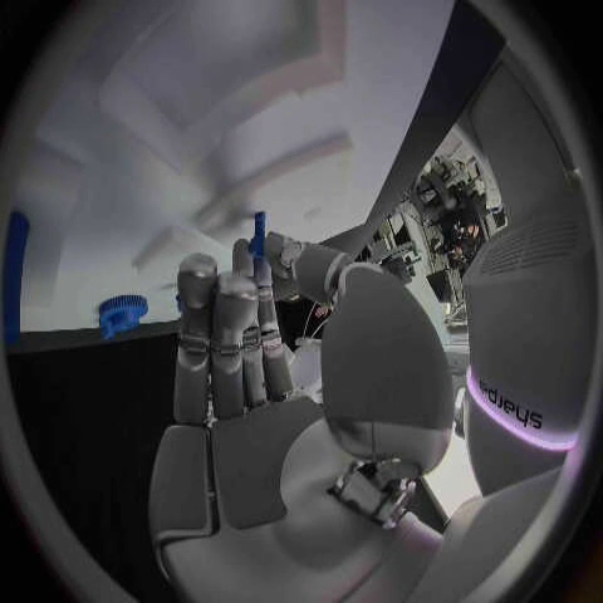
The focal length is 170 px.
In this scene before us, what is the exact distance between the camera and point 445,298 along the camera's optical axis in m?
2.20

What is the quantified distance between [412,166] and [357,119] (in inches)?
4.19

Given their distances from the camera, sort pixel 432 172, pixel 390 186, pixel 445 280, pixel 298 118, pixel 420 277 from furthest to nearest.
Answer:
1. pixel 420 277
2. pixel 445 280
3. pixel 432 172
4. pixel 390 186
5. pixel 298 118

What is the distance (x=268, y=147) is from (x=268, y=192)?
0.094 ft

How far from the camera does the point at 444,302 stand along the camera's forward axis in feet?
7.34

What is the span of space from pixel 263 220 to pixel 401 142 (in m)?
0.12

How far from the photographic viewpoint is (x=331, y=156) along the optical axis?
91mm

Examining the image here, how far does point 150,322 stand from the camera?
0.797ft

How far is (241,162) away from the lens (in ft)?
0.25

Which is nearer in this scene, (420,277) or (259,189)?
(259,189)

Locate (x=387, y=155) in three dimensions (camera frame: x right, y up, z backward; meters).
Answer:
(0.071, 0.092, -0.103)

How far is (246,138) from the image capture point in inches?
2.50

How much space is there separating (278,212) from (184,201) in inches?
2.79

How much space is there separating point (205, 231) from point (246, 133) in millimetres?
69

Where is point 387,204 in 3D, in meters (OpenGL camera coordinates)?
(0.124, 0.106, -0.198)

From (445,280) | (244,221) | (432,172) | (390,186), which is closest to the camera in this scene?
(244,221)

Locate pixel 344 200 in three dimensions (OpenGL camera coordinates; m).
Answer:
(0.047, 0.079, -0.152)

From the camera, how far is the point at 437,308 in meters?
2.53

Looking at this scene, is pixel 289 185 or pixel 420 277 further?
pixel 420 277

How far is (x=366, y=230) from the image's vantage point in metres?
0.27

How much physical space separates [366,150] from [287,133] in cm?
6.2

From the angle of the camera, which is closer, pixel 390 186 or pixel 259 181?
pixel 259 181

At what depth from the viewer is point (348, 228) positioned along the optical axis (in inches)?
8.97
